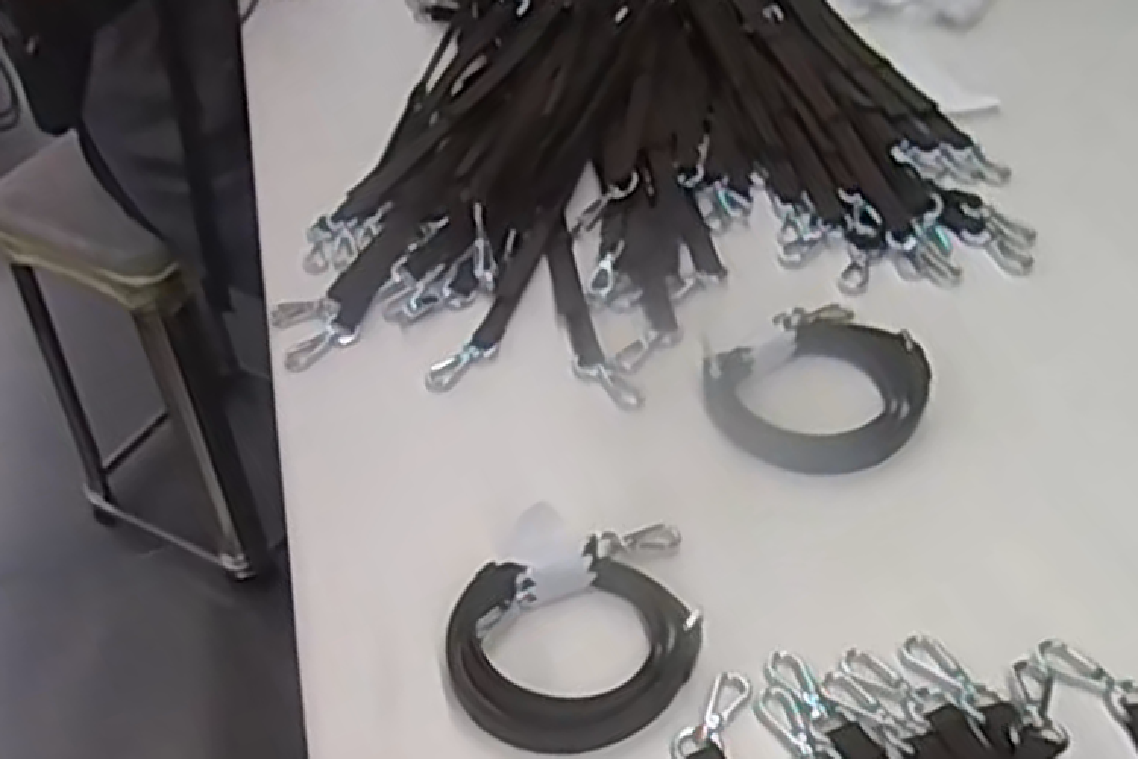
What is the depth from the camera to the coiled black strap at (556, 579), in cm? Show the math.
Edges: (445, 630), (702, 630)
Real size parallel to the image plane ≈ 12.8 cm
Apparent size = 702 − 445 = 257 px
Focal length ≈ 1120 px
Depth = focal length × real size ÷ apparent size = 1120 × 12.8 ÷ 257 = 55.8 cm
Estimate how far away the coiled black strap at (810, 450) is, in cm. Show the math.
Edges: (702, 391), (930, 391)
Real size parallel to the image plane ≈ 13.5 cm
Apparent size = 930 − 702 = 228 px
Depth = focal length × real size ÷ apparent size = 1120 × 13.5 ÷ 228 = 66.3 cm
